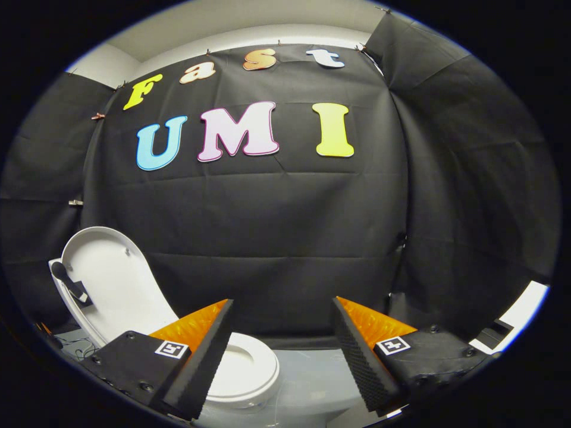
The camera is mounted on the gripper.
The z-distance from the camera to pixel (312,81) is 72.3cm.
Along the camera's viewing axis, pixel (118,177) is 81.4cm out.
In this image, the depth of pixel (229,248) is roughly 75.1cm.
